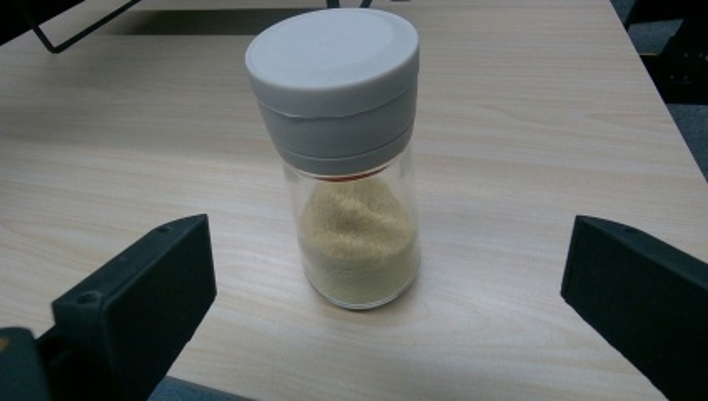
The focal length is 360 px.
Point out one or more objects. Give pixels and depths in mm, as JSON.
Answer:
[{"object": "grey cap", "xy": [348, 157], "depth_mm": 119}]

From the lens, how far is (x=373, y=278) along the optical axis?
173mm

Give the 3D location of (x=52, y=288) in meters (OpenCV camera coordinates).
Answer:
(-0.189, 0.055, 0.226)

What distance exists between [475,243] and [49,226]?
0.299m

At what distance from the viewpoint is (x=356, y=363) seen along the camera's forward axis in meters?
0.177

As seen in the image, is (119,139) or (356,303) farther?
(119,139)

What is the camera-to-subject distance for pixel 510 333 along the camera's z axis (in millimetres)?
179

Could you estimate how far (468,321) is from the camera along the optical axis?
0.609ft

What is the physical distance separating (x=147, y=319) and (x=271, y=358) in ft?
0.429

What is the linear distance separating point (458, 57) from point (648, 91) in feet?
0.532

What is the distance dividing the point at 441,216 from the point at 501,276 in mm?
52

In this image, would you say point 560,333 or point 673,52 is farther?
point 673,52

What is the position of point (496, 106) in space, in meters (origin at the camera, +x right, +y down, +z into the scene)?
(0.120, -0.079, 0.304)

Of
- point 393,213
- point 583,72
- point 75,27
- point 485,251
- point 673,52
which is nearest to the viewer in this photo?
point 393,213

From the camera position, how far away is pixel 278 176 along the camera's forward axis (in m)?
0.273

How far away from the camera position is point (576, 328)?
0.583ft

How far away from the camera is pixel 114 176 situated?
29.5 cm

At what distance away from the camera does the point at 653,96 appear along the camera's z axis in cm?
29.2
